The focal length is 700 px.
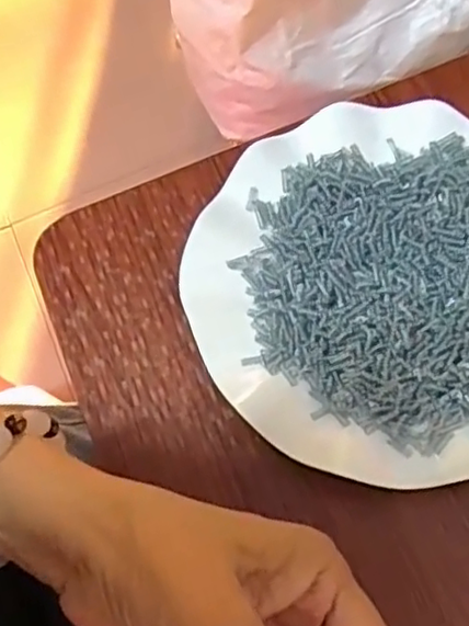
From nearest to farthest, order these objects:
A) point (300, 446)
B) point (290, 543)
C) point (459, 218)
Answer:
point (290, 543), point (300, 446), point (459, 218)

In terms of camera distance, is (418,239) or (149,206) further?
(149,206)

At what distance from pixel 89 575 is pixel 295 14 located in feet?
1.896

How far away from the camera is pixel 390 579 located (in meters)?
0.284

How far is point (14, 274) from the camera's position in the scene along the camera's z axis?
95.2 centimetres

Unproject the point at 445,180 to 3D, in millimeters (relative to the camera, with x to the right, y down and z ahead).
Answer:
(102, -64, 334)

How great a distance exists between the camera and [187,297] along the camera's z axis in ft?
1.060

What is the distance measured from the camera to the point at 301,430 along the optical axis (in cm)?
29.9

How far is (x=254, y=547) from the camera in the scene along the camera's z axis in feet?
0.749

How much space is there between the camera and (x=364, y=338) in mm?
311

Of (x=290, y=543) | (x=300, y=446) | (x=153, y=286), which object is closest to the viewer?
(x=290, y=543)

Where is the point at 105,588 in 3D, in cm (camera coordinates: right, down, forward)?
(-4.0, 8.6, 21.9)

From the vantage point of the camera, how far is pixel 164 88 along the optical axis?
1.085 metres

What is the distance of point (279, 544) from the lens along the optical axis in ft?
0.763

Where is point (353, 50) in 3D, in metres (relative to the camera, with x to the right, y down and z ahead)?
(0.122, -0.268, 0.707)

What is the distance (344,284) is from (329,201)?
1.72 inches

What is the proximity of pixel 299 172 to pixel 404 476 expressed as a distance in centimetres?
15.4

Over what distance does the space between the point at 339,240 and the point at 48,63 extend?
1093mm

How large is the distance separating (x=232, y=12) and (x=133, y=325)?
426mm

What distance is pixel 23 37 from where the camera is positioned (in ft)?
4.023

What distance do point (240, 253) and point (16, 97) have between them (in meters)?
1.105

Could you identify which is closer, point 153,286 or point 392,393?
point 392,393

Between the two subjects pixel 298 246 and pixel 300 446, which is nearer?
pixel 300 446
